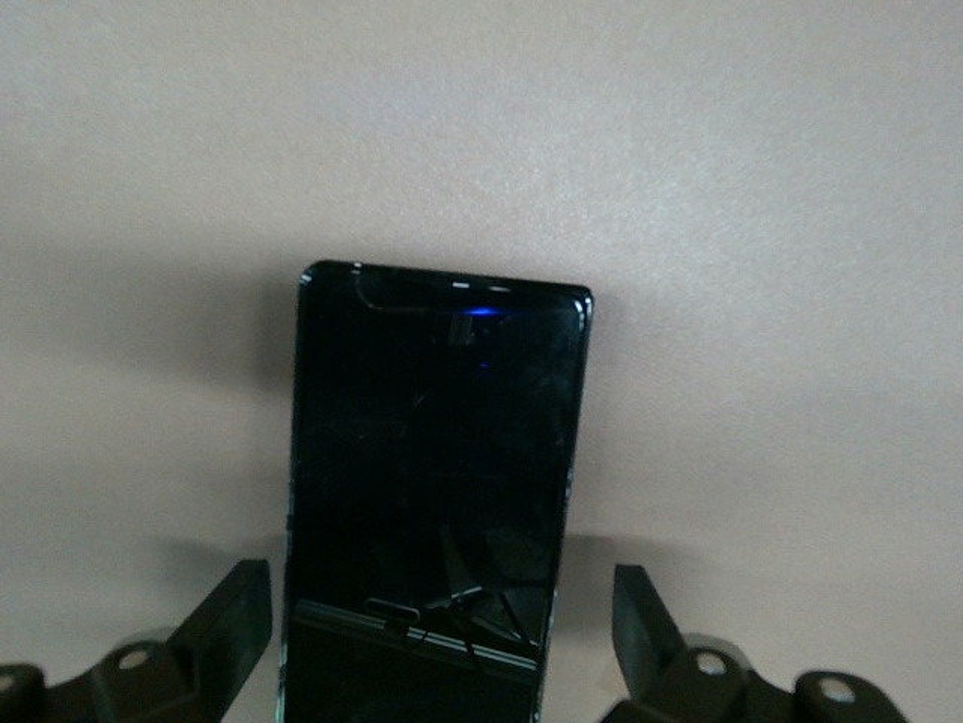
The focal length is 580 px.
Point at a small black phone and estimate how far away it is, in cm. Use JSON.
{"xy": [440, 380], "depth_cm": 13.3}
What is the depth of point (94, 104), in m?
0.143
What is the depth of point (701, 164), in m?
0.145
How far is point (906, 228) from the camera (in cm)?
14.7
